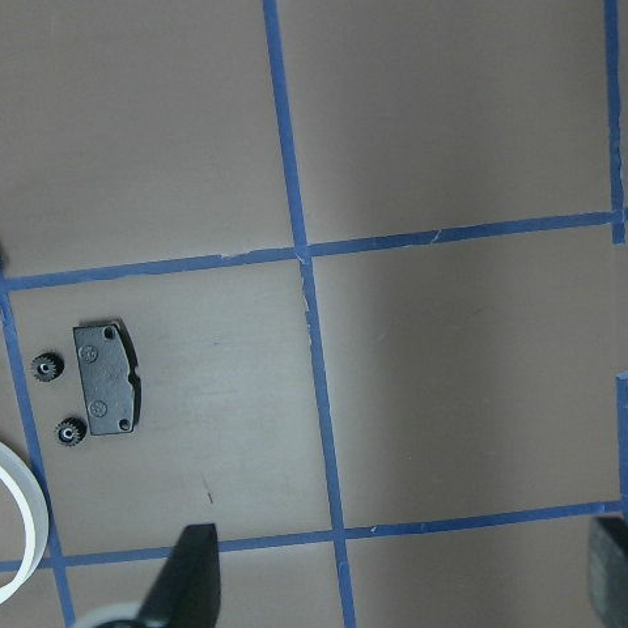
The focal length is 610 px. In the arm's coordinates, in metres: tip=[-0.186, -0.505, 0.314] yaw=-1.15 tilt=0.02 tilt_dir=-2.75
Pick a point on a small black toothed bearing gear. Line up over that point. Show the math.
Small black toothed bearing gear: pixel (47, 366)
Where the gripper would land: (370, 335)
Gap right in the picture ≈ -0.256 m
Gap up in the picture ≈ -0.018 m
Picture right, in the arm's axes = (cos(yaw), sin(yaw)) = (cos(-1.15), sin(-1.15)) = (0.408, -0.913)
Picture up, in the arm's axes = (-sin(yaw), cos(yaw)) = (0.913, 0.408)
Move = gap right × picture right + gap up × picture up = -0.256 × (0.408, -0.913) + (-0.018) × (0.913, 0.408) = (-0.121, 0.226) m
Target = tip + move = (-0.186, -0.505) + (-0.121, 0.226) = (-0.307, -0.279) m
Distance to move = √((-0.121)² + 0.226²) = 0.256 m
Lined up before the move (within 0.02 m)? 0.256 ≥ 0.02, so no
